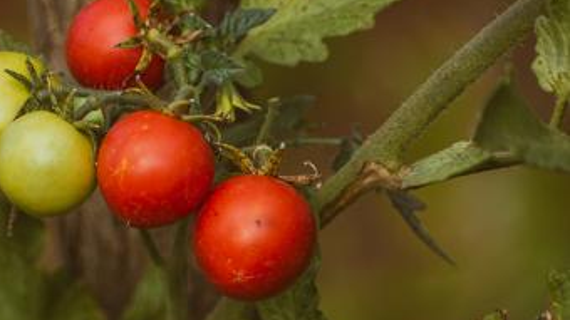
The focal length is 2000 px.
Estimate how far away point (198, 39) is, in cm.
47.2
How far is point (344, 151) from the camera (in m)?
0.493
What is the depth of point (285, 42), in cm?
50.6
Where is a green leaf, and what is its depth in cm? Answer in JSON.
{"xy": [331, 2], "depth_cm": 50.6}
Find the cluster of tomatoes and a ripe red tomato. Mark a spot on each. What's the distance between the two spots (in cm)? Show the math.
Cluster of tomatoes: at (124, 158), depth ≈ 44.3 cm
Ripe red tomato: at (253, 237), depth ≈ 44.6 cm
Offset across the image ≈ 3.4 cm
Depth offset = 44.6 - 44.3 = 0.3 cm
Total distance = sqrt(offset across the image^2 + depth offset^2) = sqrt(3.4^2 + 0.3^2) = 3.4 cm
